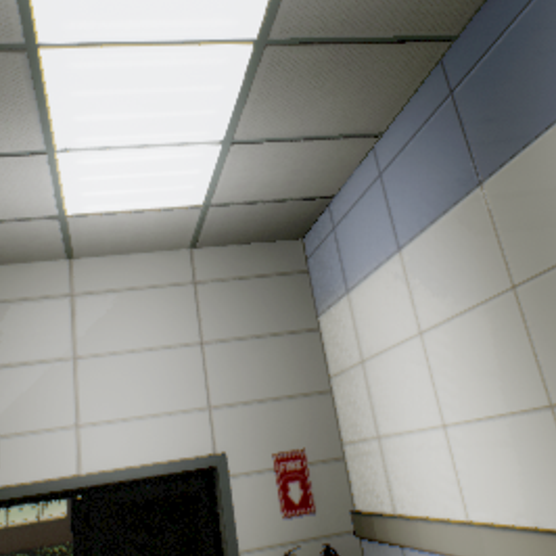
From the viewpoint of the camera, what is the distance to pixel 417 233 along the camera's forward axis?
3.88 meters

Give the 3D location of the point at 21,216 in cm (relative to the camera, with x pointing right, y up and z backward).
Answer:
(-173, 43, -439)

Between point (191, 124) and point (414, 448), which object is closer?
point (191, 124)

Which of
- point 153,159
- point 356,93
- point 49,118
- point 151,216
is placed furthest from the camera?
point 151,216

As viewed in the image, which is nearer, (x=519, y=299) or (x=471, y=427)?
(x=519, y=299)

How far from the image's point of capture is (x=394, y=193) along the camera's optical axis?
13.4ft

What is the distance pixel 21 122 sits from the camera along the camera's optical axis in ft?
10.6

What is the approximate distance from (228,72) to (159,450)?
10.4 ft

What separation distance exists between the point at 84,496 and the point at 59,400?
0.73 meters

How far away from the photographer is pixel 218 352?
5543 millimetres

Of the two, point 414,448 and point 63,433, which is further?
point 63,433

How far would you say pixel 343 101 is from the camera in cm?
359

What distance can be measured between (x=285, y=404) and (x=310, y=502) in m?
0.71

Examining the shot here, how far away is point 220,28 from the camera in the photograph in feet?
9.01

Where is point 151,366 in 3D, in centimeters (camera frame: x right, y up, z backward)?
(-101, -65, -539)

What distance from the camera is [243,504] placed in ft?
17.4

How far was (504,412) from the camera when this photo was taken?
3.30 meters

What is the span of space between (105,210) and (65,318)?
1.22m

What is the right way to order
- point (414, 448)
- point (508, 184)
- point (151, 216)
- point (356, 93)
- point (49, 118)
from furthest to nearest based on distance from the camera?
point (151, 216) > point (414, 448) > point (356, 93) > point (49, 118) > point (508, 184)

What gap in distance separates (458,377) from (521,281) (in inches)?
32.5

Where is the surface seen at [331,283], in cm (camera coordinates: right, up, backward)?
(40, 0, -540)

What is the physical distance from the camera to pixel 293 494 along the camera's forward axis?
5.40 meters

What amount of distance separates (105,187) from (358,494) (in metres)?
2.97
